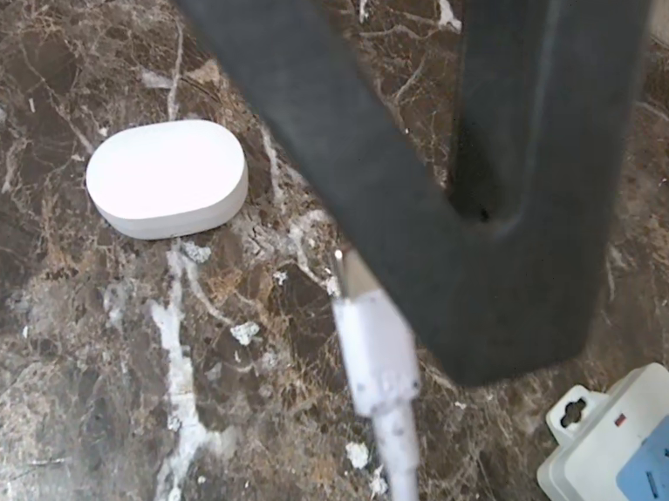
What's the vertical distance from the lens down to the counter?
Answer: 23.4 cm
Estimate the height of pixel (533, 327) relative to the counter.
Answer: 17.9 cm
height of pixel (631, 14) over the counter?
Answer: 19.8 cm
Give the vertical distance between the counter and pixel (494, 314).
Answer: 18.0 cm
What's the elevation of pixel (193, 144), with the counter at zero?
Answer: 2.5 cm
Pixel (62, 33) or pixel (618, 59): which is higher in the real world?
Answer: Pixel (618, 59)
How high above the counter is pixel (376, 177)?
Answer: 18.8 cm
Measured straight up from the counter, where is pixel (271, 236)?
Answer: 0.0 cm
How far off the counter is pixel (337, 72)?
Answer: 19.3 cm
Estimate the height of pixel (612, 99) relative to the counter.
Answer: 19.3 cm
